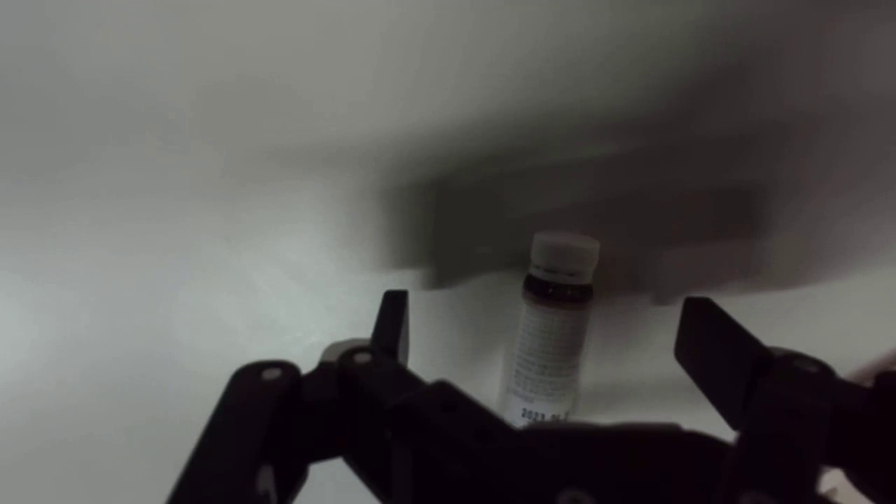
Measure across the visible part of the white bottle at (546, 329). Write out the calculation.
Physical span ≈ 2.3 cm
Opposite edges: (519, 325), (584, 336)
Span in the image = √((584 − 519)² + (336 − 325)²) = 66 px
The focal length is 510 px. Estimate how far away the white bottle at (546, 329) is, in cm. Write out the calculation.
Distance = focal length × physical span / span in the image = 510 × 2.3 / 66 = 17.8 cm
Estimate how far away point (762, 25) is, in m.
0.167
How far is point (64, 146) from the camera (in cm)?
18.5
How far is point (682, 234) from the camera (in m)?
0.184
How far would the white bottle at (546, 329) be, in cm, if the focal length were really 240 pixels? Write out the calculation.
Distance = focal length × physical span / span in the image = 240 × 2.3 / 66 = 8.4 cm
